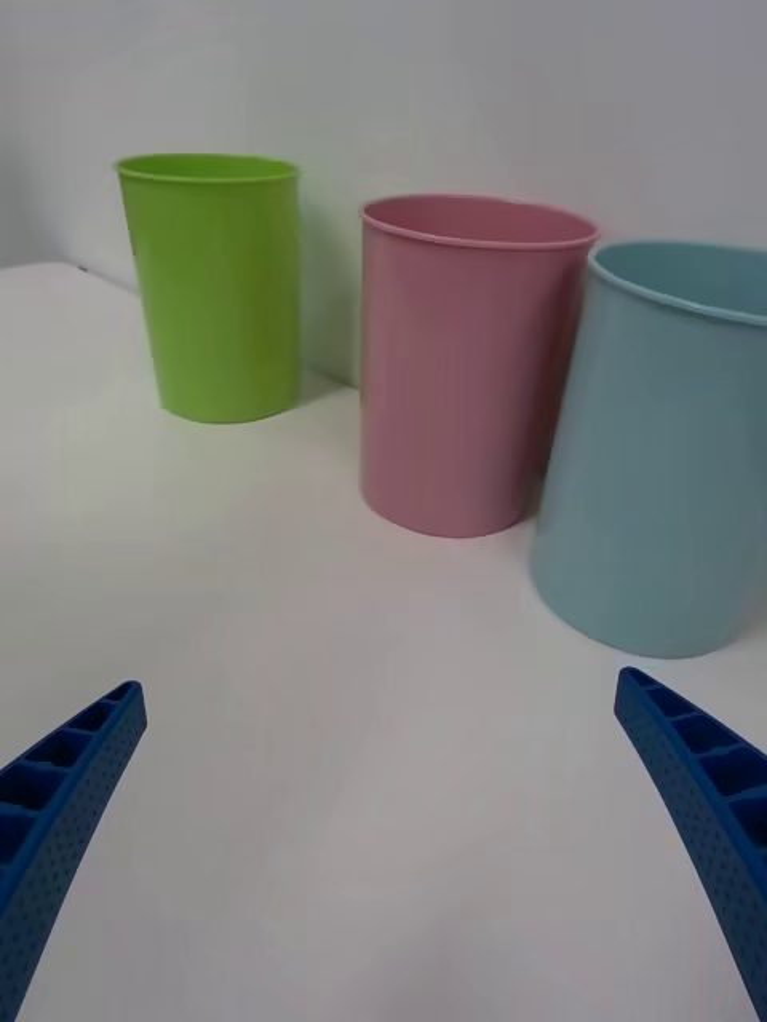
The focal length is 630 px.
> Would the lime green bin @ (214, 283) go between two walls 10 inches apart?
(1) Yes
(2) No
1
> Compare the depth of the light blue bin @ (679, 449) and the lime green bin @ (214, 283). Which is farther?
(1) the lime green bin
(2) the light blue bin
1
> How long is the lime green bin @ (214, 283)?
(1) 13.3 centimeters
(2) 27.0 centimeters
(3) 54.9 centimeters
2
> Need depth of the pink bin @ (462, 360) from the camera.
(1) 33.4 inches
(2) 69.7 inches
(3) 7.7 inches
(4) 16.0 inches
4
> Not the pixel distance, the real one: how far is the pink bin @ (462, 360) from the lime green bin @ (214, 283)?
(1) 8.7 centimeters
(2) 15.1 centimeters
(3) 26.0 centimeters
3
